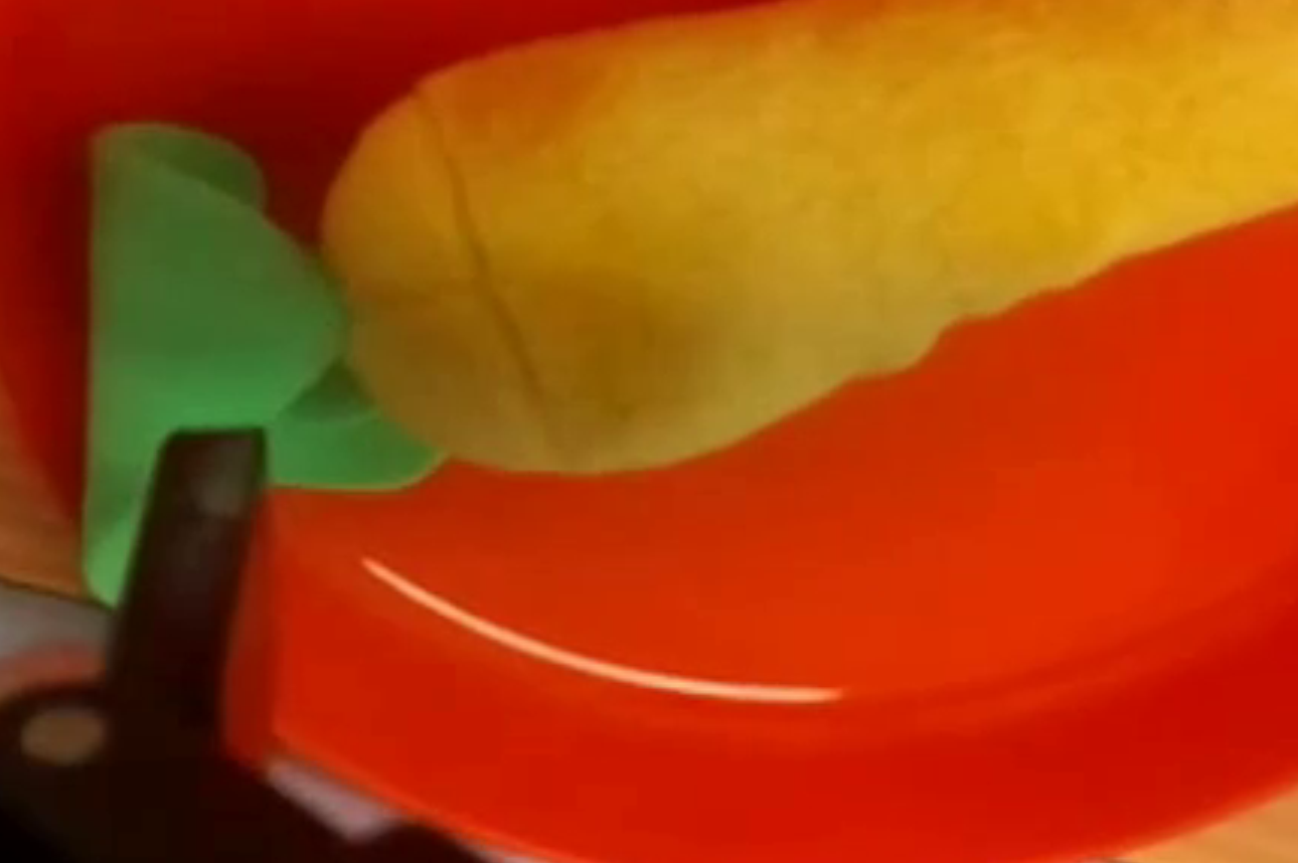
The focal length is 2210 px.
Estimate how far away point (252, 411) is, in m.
0.199
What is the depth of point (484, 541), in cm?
23.3
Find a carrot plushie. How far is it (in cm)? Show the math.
Pixel: (671, 218)
Edges: (734, 11), (810, 402)
Size in pixels = √((810 - 734)² + (402 - 11)²) = 398 px
Physical size ≈ 3.7 cm
Distance from the camera = focal length × physical size / size in pixels = 2210 × 3.7 / 398 = 20.5 cm
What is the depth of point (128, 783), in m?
0.110
